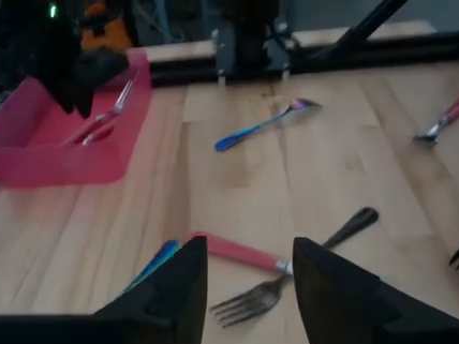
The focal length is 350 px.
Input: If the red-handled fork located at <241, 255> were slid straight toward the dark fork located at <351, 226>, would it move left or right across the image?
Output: right
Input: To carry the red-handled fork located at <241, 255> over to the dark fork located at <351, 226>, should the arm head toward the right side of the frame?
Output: yes
